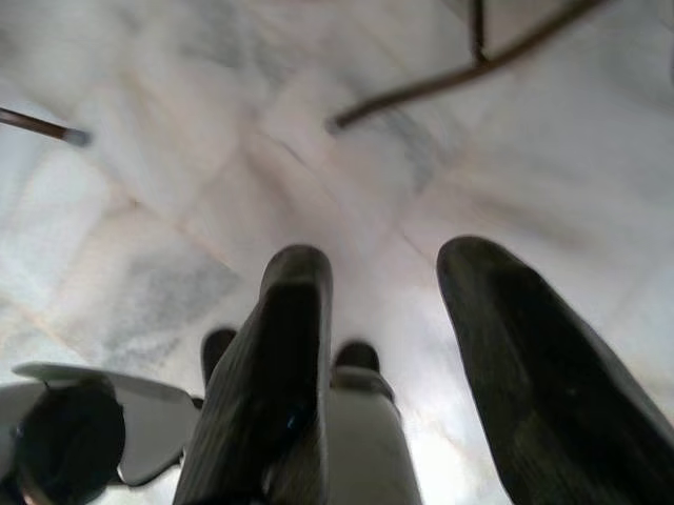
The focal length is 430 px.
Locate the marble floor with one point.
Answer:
(159,157)

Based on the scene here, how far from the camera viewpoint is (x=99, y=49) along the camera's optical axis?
80.6 centimetres

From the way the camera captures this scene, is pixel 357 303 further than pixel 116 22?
No

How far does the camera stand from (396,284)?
642mm

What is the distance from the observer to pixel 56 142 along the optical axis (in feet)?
2.456

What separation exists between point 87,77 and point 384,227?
0.630 meters

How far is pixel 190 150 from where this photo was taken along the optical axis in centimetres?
70.0

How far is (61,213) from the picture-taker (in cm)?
71.2

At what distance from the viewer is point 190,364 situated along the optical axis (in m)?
0.648

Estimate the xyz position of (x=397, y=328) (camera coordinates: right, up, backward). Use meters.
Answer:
(0.089, -0.118, -0.633)

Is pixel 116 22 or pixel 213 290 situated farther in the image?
pixel 116 22

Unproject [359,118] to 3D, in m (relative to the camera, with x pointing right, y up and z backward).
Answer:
(0.034, 0.203, -0.656)

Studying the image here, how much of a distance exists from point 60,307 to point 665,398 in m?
0.924

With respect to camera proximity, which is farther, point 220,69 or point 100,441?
point 220,69

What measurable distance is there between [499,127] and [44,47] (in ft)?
2.871

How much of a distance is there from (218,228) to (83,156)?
0.287m

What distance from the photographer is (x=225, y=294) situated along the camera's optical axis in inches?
25.90

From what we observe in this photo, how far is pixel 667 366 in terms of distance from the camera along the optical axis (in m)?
0.601
